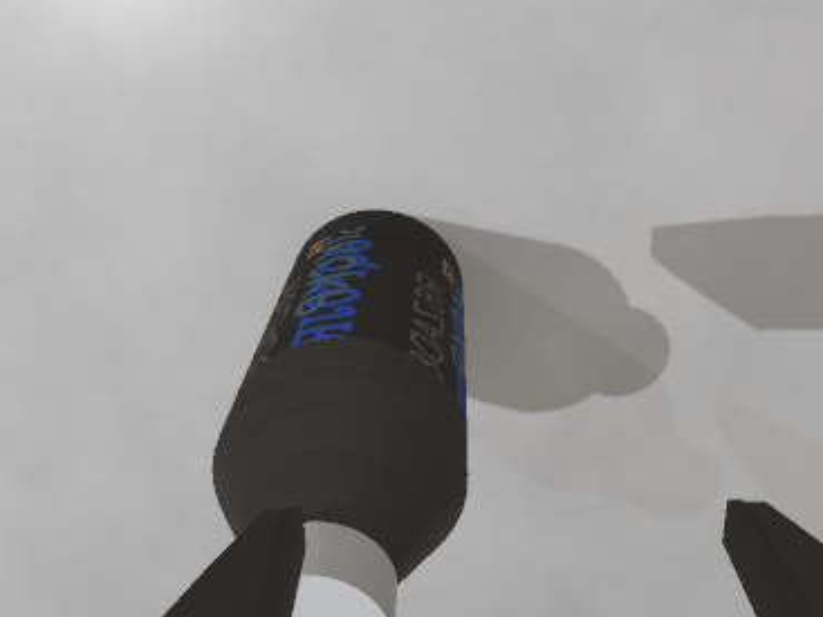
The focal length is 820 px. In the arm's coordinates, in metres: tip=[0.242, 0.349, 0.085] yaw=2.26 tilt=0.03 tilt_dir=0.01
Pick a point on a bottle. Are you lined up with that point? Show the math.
Bottle: pixel (355, 416)
Going straight down, the gripper lands at: (481, 187)
Gap right in the image: about -0.029 m
Gap up in the image: about -0.013 m
Image right, in the arm's axes = (cos(yaw), sin(yaw)) = (cos(2.26), sin(2.26)) = (-0.636, 0.772)
Image up, in the arm's axes = (-sin(yaw), cos(yaw)) = (-0.772, -0.636)
Move = gap right * image right + gap up * image up = -0.029 * (-0.636, 0.772) + (-0.013) * (-0.772, -0.636) = (0.028, -0.014) m
Target = tip + move = (0.242, 0.349) + (0.028, -0.014) = (0.270, 0.335) m
Length of the move = sqrt(0.028^2 + (-0.014)^2) = 0.031 m
Lined up (within 0.02 m)? 0.031 >= 0.02, so no
